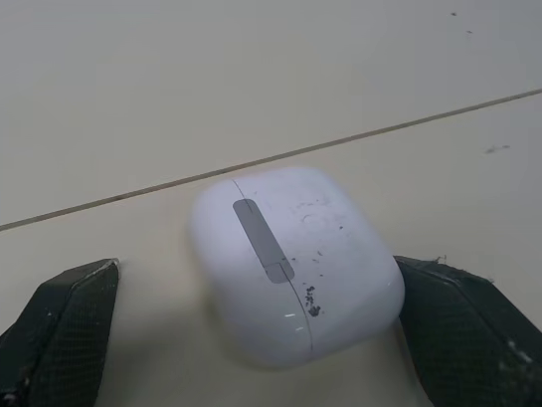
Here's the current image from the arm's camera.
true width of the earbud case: 43 millimetres
